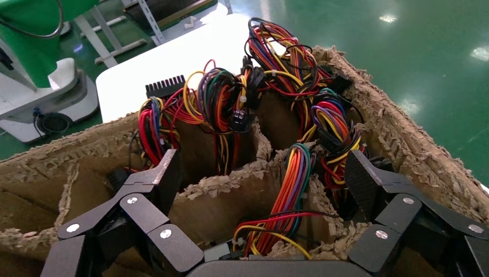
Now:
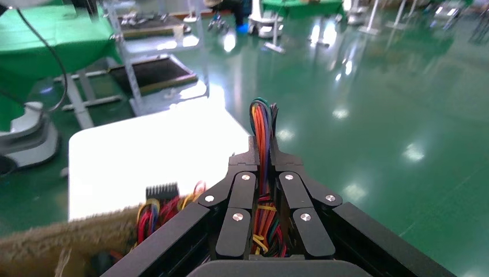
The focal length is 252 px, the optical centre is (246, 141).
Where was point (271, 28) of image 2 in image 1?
out of view
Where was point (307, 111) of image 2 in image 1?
[348, 17]
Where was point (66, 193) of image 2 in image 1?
hidden
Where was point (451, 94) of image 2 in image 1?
out of view
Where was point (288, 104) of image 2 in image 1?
[325, 14]
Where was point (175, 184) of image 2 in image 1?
[181, 76]
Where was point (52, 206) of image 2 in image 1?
hidden
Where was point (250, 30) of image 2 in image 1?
out of view
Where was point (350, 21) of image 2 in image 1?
out of view
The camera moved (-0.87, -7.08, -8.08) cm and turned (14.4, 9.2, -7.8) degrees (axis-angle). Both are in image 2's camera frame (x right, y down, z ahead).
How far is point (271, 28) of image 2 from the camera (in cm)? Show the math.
Same point in image 1: out of view, so can't triangulate
Estimated depth ≈ 408.6 cm
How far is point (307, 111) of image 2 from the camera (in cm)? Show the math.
Same point in image 1: (348, 17)
Lens distortion: small
Without the rotation = (348, 17) rotated by (-14.4, -9.2, 7.8) degrees = (307, 103)
Disparity in y = 103 − 111 = -8 px, too small to triangulate
Estimated depth ≈ 235.1 cm
